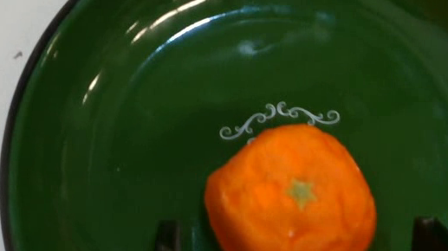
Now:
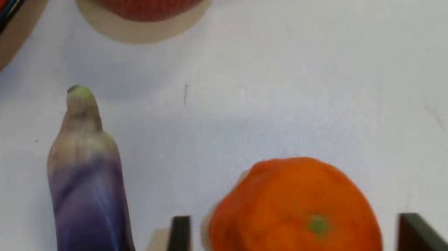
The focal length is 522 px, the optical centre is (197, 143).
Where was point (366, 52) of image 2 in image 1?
out of view
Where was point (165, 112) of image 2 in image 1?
out of view
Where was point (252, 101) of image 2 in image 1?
out of view
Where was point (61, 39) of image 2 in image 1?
out of view
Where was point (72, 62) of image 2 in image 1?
out of view
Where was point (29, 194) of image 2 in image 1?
out of view
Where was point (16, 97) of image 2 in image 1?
out of view
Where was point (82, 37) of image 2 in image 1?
out of view
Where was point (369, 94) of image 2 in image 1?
out of view
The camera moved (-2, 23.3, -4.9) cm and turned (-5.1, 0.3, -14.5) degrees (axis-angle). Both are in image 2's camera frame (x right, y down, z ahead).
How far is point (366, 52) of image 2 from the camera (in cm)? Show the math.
In image 1: out of view, so can't triangulate
Depth by eye ≈ 25.3 cm
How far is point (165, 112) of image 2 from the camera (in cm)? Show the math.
In image 1: out of view, so can't triangulate
Depth by eye ≈ 24.9 cm
